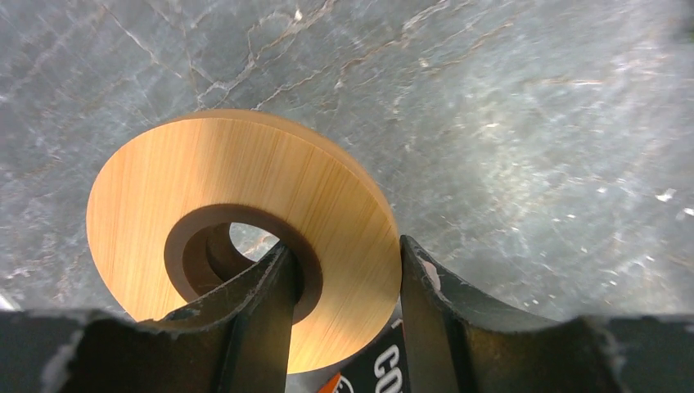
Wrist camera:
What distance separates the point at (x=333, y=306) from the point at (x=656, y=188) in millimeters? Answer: 250
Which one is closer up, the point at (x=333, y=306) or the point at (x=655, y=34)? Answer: point at (x=333, y=306)
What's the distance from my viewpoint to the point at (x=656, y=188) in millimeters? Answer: 246
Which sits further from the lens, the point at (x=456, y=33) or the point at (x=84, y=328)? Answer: point at (x=456, y=33)
